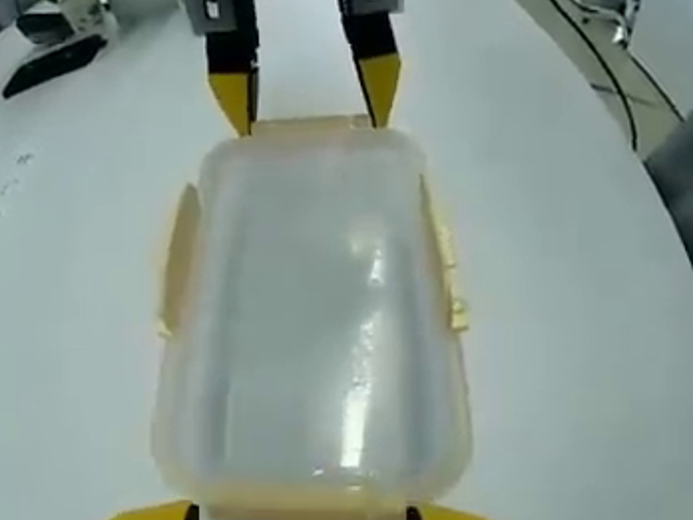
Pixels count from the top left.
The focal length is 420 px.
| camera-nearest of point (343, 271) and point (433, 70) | point (343, 271) |
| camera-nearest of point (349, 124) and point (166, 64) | point (349, 124) |
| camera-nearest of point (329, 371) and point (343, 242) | point (329, 371) |
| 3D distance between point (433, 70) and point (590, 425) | 33.5 cm |
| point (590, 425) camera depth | 18.9 cm |
